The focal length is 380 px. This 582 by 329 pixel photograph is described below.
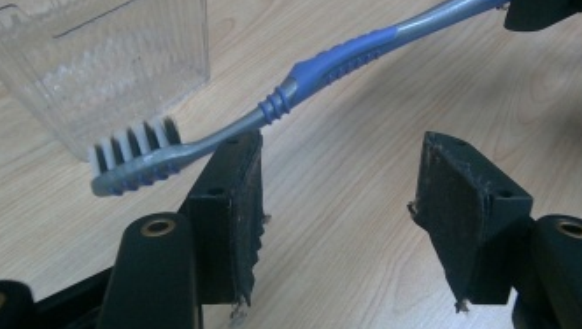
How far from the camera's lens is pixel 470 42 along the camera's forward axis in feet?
1.036

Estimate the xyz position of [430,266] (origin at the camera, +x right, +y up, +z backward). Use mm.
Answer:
(77, -57, -210)

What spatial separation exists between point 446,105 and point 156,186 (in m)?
0.206

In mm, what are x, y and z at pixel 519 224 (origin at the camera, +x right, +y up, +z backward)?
(44, -12, -71)

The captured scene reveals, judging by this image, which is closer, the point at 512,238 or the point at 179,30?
the point at 512,238

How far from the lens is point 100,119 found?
211mm

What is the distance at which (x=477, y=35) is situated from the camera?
32.1 cm

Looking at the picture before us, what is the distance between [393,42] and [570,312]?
0.299 ft

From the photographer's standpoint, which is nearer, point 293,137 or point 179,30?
point 179,30

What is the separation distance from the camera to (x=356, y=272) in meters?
0.205

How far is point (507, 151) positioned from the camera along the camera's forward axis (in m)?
0.257

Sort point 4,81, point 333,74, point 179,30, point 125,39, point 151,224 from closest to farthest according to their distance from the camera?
point 151,224, point 333,74, point 4,81, point 125,39, point 179,30

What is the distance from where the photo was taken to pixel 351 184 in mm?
233

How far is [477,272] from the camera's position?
0.075m

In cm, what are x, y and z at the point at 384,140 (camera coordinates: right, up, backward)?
(6.3, 1.6, -25.3)

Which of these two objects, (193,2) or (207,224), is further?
(193,2)

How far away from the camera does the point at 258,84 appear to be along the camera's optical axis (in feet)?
0.884

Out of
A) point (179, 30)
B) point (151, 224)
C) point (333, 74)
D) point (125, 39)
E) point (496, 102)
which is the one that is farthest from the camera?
point (496, 102)

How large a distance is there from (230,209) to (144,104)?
181mm

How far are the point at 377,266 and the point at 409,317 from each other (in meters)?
0.029

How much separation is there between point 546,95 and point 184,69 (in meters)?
0.274

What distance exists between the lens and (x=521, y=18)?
126mm

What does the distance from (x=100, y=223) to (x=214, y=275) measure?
0.159m
